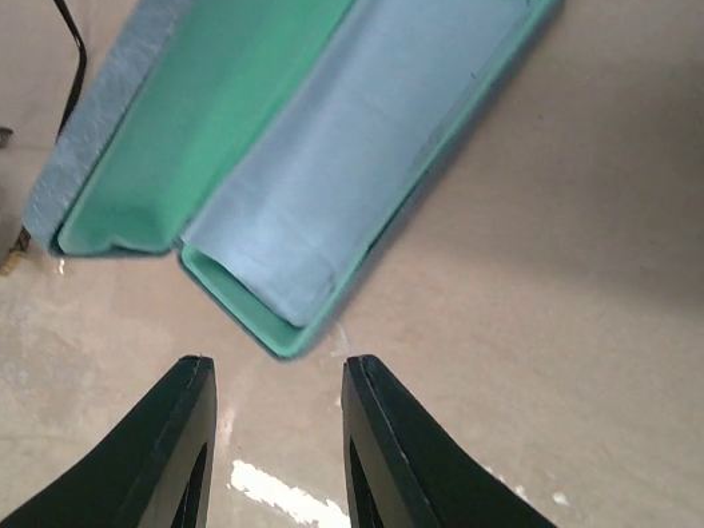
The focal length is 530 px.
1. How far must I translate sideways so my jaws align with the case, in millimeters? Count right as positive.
+11
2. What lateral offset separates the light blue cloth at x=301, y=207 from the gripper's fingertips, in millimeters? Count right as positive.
+7
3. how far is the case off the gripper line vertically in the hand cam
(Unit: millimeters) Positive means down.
-39
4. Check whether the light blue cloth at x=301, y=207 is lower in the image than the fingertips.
no
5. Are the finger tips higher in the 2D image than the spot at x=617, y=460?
yes
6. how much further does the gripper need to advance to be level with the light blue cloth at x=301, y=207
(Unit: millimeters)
110
